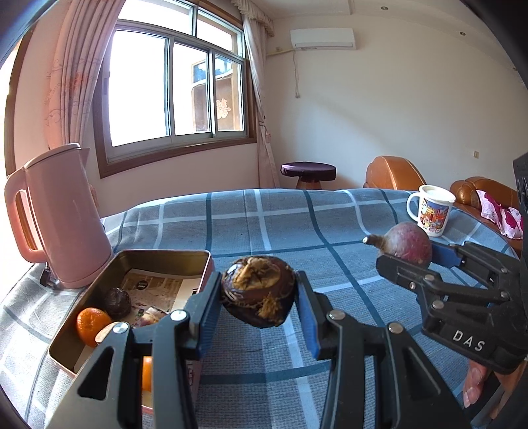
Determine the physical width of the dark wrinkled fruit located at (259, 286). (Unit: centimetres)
4.0 cm
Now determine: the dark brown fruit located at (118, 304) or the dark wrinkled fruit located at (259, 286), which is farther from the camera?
the dark brown fruit
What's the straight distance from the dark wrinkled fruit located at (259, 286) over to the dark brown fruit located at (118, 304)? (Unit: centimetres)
20.2 cm
